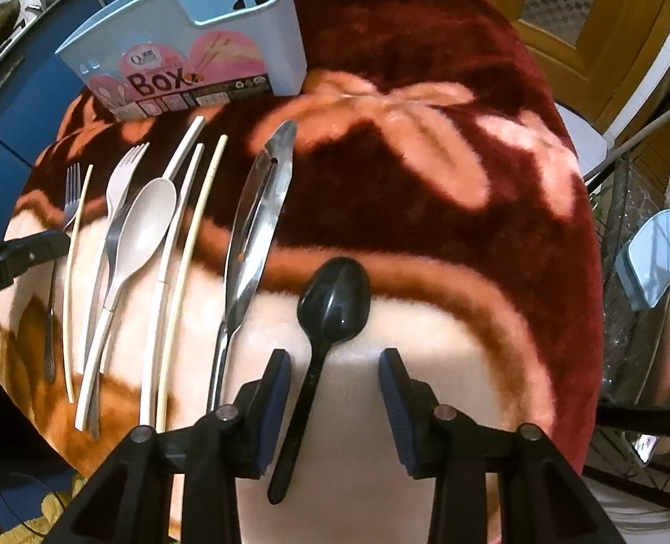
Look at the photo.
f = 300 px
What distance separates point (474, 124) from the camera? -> 6.0 in
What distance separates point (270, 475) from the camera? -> 4.3 in
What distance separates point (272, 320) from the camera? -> 5.1 in
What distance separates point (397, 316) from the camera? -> 4.9 in
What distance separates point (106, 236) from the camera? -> 6.0 in
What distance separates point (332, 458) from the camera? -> 4.3 in
